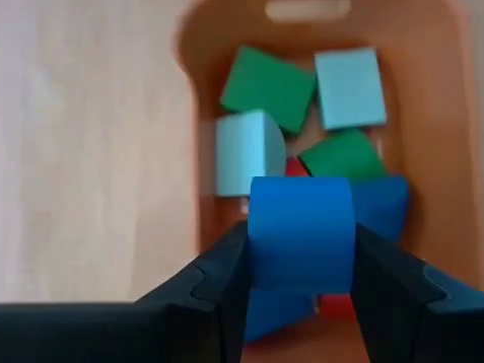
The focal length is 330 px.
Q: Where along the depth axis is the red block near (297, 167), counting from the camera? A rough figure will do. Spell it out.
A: one hundred fifty-four millimetres
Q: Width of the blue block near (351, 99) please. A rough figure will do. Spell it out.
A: twenty-nine millimetres
